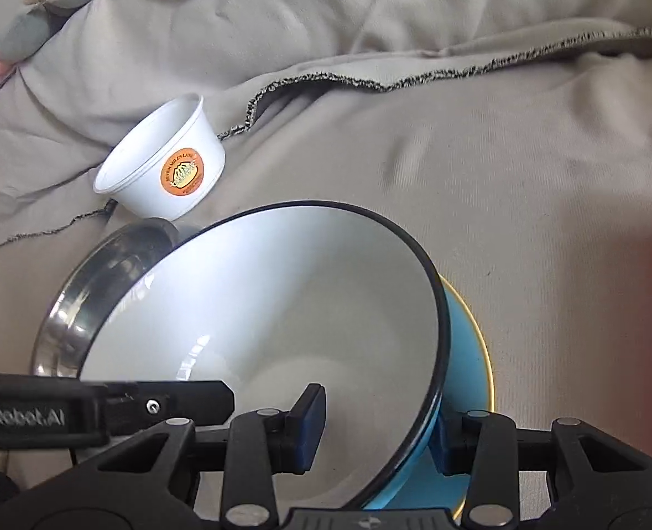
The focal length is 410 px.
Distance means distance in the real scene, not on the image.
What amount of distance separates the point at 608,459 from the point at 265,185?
341 millimetres

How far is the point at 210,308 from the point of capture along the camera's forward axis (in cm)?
16.9

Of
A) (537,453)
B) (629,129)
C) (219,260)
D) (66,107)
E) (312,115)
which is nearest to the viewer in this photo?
(537,453)

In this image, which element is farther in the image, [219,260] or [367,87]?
[367,87]

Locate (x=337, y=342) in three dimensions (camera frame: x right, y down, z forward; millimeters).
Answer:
(4, 29, 153)

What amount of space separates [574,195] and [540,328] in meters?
0.104

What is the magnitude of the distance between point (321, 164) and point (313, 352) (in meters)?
0.231

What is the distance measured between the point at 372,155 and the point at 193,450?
29.3 centimetres

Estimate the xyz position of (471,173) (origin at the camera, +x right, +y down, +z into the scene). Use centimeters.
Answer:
(10.3, -6.7, 27.8)

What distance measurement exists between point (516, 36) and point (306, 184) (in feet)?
1.038

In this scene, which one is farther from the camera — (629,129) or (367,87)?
(367,87)

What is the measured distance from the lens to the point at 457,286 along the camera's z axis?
227 millimetres

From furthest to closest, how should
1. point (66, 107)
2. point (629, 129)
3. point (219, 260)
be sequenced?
point (66, 107), point (629, 129), point (219, 260)

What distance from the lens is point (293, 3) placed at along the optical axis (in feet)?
1.410

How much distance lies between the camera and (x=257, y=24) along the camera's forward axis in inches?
17.99

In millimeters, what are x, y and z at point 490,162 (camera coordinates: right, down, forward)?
(118, -77, 278)

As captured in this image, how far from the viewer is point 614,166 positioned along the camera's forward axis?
232 mm

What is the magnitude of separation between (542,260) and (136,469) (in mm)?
222

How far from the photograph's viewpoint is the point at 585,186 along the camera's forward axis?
0.763 feet

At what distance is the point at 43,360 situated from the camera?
10.57 inches

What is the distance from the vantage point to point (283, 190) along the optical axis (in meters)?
0.349

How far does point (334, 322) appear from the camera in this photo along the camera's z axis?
6.09 inches

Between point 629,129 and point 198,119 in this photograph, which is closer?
point 629,129
